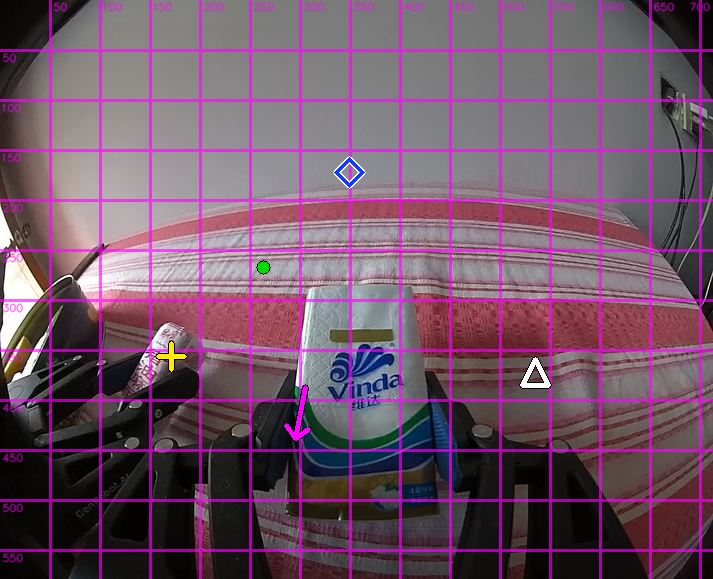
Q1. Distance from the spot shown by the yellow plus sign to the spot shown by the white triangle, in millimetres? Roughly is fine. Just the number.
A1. 220

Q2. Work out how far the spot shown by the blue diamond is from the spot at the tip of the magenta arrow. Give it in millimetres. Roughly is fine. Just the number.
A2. 348

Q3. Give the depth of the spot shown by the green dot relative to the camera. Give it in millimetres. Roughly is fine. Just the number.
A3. 247

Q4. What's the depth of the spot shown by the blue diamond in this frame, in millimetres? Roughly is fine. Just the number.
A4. 346

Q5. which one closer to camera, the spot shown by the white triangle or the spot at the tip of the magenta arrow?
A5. spot at the tip of the magenta arrow

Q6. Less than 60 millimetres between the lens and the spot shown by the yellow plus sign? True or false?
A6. False

